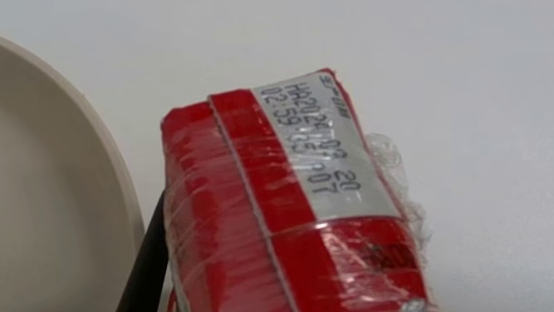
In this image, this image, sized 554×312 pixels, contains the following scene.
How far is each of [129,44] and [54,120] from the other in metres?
0.053

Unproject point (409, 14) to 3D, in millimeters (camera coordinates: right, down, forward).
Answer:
(52, -55, 227)

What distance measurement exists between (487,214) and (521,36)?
0.268 feet

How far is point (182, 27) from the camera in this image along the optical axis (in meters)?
0.222

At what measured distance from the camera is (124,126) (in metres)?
0.194

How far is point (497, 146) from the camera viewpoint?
0.631 ft

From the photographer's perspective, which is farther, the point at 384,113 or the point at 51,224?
the point at 384,113

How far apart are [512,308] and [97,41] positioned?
178 millimetres

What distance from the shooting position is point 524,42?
21.9cm

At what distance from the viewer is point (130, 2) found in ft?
0.755

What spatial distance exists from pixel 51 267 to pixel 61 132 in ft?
0.153

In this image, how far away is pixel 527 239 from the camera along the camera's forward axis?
0.567 ft

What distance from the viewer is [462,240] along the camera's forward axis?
0.172 meters

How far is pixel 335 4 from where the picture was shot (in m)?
0.230

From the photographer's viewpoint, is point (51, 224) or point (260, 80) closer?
point (51, 224)

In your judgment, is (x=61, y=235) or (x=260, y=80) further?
(x=260, y=80)

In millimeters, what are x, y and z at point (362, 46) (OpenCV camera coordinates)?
(32, -41, 217)

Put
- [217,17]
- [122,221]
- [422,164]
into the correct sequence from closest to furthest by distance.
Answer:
[122,221] < [422,164] < [217,17]

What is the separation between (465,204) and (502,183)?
0.049 ft

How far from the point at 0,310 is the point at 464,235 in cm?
14.6

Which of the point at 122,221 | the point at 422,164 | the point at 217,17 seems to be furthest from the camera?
the point at 217,17

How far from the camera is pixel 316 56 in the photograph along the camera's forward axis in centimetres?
21.4

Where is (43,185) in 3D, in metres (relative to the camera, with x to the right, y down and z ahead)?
(-0.079, 0.010, 0.174)
